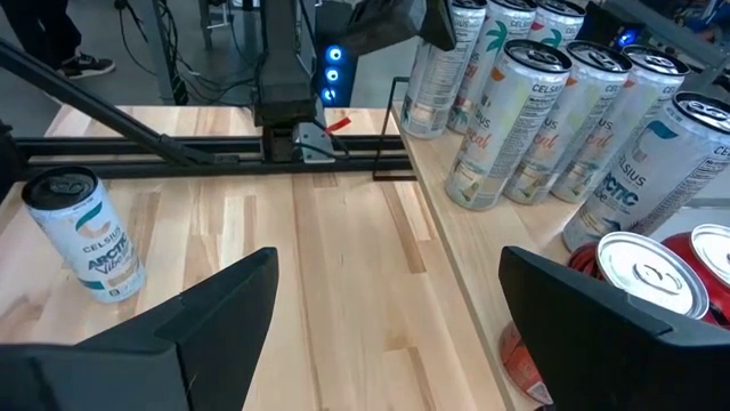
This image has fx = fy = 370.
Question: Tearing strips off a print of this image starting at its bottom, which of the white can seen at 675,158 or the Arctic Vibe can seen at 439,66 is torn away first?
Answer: The white can.

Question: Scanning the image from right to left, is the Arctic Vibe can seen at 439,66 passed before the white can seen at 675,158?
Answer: No.

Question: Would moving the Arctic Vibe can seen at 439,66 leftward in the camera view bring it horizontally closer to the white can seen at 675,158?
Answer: No.

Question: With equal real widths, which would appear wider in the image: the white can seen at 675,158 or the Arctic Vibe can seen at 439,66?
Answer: The white can.

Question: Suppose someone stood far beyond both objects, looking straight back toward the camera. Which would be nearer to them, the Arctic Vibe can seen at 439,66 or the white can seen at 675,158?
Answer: The Arctic Vibe can.

